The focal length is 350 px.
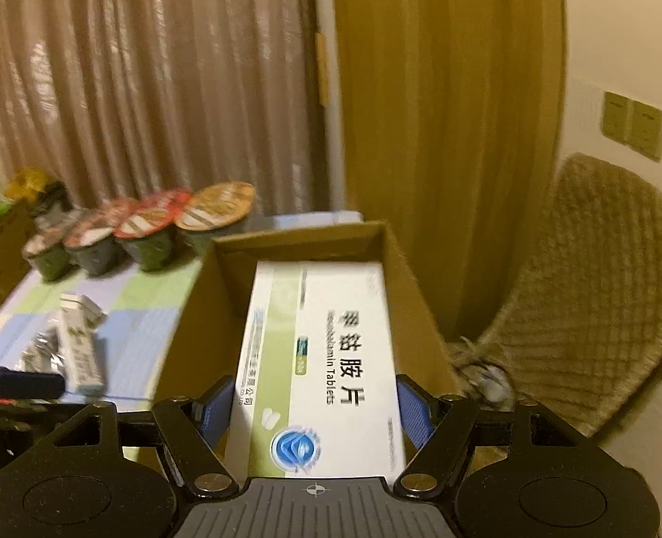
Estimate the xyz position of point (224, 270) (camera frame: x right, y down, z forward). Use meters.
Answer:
(-0.132, 0.001, 0.425)

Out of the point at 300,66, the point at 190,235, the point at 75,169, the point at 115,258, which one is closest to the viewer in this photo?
the point at 190,235

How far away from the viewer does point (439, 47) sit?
0.554 meters

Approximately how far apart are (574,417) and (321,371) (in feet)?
2.064

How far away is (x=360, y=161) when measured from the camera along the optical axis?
26.90 inches

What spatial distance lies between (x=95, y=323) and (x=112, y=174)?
48.46 inches

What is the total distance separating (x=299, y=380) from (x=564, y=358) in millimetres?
659

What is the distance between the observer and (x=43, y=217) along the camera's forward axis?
121.4cm

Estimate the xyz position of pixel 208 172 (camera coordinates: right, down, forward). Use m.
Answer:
(-0.562, -0.456, 1.531)

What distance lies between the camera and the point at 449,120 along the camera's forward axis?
25.14 inches

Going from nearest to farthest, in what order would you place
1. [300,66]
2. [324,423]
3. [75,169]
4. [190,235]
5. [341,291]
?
[324,423], [341,291], [190,235], [300,66], [75,169]

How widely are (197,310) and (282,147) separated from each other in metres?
1.274

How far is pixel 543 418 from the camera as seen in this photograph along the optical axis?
7.3 centimetres

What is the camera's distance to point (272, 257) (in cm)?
42.2

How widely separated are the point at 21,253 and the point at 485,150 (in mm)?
1652

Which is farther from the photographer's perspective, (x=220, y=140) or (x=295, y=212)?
(x=295, y=212)

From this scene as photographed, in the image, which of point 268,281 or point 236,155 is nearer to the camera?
point 268,281

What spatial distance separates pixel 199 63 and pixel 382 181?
3.655 feet

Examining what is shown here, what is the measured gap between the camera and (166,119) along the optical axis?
134.4 centimetres

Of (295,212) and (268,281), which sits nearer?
(268,281)

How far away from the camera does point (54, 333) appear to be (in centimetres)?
39.0

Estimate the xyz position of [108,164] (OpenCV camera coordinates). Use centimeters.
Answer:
(-104.2, -52.2, 138.5)

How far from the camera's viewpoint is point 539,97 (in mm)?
600
